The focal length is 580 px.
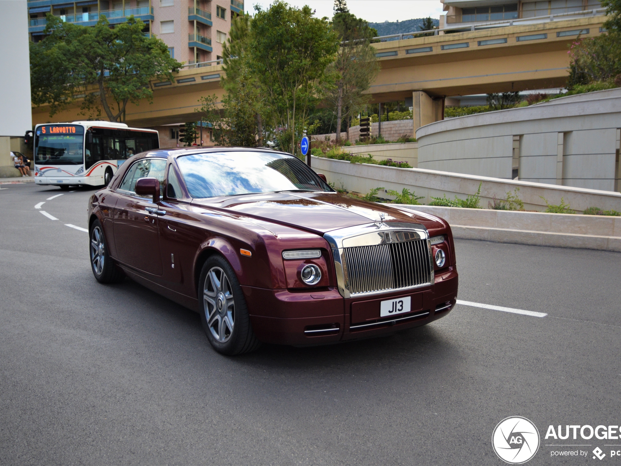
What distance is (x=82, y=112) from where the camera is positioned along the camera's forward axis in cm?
5607

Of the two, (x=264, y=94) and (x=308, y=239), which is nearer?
(x=308, y=239)

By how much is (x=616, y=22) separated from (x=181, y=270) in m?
21.9

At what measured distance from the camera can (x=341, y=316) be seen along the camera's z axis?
395 centimetres

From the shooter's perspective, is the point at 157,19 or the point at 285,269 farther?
the point at 157,19

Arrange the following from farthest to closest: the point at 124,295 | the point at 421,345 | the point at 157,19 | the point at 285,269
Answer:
the point at 157,19
the point at 124,295
the point at 421,345
the point at 285,269

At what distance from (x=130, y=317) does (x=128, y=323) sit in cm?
21

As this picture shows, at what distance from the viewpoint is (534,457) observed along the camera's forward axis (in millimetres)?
3025

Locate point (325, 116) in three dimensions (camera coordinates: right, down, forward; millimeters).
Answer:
(1937, -14630, 72481)

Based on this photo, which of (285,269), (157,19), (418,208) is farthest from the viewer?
(157,19)

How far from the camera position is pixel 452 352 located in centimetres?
454

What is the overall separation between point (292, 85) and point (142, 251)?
17.5 meters

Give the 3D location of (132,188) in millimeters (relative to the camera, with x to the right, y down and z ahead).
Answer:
(-1974, -491, 6439)

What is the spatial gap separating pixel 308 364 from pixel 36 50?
2127 inches

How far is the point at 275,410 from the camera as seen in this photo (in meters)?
3.55

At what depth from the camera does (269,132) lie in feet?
91.6

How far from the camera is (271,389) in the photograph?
387 centimetres

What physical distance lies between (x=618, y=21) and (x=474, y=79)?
16.5 meters

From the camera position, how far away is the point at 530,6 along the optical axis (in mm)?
70131

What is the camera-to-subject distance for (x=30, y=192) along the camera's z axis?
2547cm

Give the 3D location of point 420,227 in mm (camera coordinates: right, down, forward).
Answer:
(853, -42, 4457)

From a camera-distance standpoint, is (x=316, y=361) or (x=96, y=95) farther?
(x=96, y=95)

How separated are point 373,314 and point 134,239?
2.97 metres
